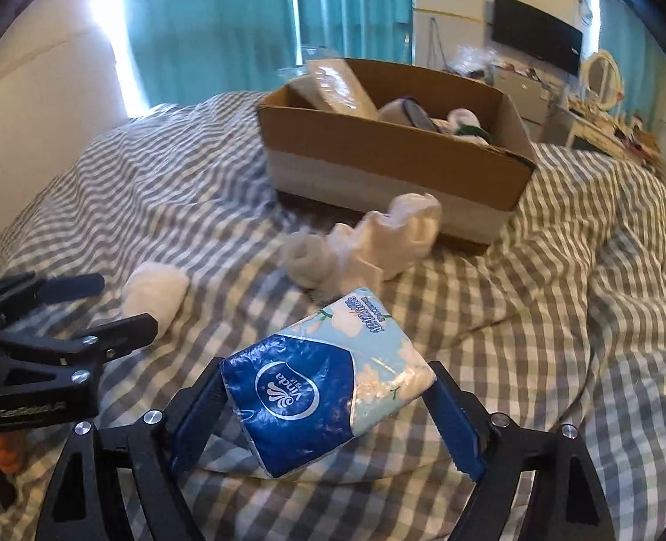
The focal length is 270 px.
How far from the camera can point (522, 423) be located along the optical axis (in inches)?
4.81

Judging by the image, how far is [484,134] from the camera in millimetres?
207

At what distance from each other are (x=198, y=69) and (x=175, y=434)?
155.1 centimetres

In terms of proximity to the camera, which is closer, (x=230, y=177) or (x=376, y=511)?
(x=376, y=511)

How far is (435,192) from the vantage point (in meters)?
0.189

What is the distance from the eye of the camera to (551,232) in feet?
0.703

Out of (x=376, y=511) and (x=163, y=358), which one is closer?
(x=376, y=511)

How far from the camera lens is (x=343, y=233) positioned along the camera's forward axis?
17.8 cm

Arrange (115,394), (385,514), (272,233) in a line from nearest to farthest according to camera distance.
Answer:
1. (385,514)
2. (115,394)
3. (272,233)

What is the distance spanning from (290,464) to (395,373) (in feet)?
0.155

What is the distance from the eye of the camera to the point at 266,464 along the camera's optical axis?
68mm

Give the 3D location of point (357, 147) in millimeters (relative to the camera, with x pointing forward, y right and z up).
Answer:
(182, 17, 88)

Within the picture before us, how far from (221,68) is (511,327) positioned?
1.674 metres

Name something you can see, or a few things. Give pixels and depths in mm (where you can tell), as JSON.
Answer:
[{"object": "checked bedspread", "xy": [550, 300], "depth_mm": 169}, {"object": "dark screen", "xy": [537, 31]}]

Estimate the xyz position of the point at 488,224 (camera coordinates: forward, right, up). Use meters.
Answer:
(0.194, 0.125, 0.038)

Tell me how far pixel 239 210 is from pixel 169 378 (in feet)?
0.562

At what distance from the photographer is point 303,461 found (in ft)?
0.234

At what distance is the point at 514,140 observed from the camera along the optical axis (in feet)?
0.617
